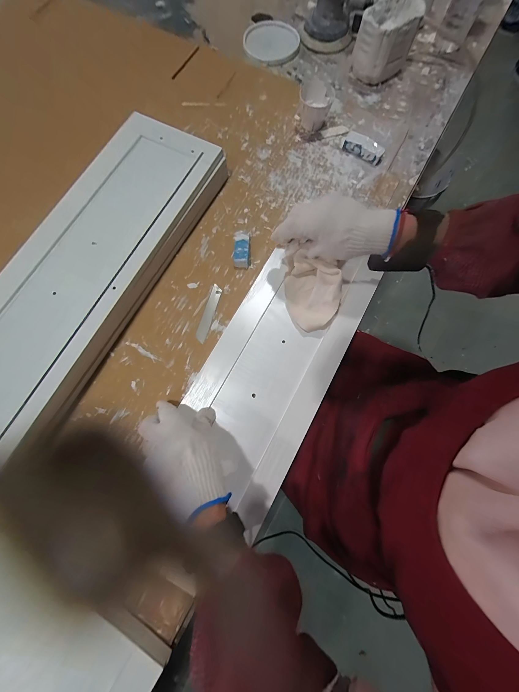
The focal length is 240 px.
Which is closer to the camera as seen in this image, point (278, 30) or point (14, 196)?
point (14, 196)

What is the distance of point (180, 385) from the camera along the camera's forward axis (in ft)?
1.225

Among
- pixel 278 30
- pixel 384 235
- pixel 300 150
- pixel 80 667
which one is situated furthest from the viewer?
pixel 278 30

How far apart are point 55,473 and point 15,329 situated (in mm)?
238

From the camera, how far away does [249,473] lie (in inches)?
13.29

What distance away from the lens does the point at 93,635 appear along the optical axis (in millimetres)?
339

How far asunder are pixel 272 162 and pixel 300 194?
0.089m

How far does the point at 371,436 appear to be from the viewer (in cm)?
34.1

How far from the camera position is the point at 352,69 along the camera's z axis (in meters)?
0.522

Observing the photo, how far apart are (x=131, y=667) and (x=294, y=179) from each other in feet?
2.597

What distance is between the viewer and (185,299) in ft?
1.326

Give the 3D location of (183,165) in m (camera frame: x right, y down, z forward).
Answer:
(-0.131, -0.309, 0.418)

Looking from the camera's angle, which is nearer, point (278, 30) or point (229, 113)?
point (229, 113)

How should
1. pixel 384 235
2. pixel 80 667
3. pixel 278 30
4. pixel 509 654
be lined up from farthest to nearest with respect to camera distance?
pixel 278 30 > pixel 80 667 > pixel 384 235 > pixel 509 654

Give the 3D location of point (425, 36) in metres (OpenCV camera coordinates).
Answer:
(0.373, -0.693, 0.547)

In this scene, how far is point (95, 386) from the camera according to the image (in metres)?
0.372

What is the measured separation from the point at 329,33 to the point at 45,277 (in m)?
0.765

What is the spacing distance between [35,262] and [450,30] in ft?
3.080

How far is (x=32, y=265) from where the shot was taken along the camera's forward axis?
0.403 meters

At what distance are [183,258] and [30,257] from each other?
0.812 feet

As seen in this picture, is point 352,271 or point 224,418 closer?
point 224,418

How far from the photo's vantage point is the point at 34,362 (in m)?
0.387

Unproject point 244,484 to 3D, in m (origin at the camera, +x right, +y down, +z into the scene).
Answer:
(-0.021, 0.189, 0.333)
